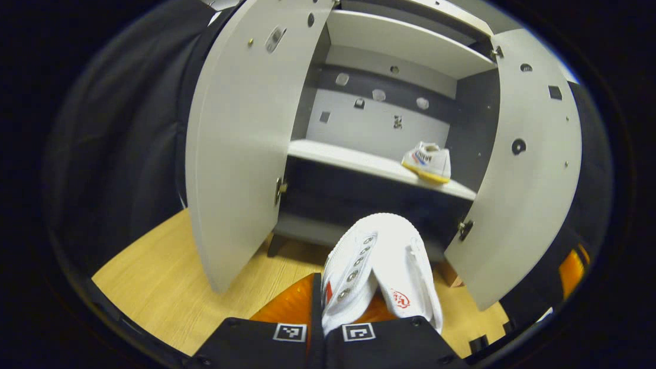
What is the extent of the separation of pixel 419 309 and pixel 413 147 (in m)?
0.649

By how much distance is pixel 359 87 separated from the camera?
1.855 feet

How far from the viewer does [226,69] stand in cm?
11.7

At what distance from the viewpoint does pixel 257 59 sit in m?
0.150

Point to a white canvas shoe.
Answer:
[381,266]

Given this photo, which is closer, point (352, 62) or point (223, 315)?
point (223, 315)

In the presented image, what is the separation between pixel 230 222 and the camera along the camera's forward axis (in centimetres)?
21.4

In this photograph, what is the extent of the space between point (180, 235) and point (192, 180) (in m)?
0.461

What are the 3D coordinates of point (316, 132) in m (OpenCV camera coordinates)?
(-0.041, -0.210, 0.643)

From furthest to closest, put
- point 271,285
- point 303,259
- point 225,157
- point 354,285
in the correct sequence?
point 303,259
point 271,285
point 225,157
point 354,285

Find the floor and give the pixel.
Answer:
[165,290]

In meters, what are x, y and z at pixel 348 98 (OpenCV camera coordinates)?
(0.072, -0.336, 0.586)

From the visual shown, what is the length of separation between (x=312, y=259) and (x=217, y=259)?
34.0cm

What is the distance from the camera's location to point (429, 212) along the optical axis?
58.4 centimetres

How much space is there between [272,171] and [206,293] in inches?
13.41

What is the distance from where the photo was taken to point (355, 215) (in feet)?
1.787

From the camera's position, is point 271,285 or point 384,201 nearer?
point 271,285

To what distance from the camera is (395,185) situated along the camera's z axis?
644mm

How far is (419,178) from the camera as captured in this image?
14.50 inches

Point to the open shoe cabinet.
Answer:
(359, 155)
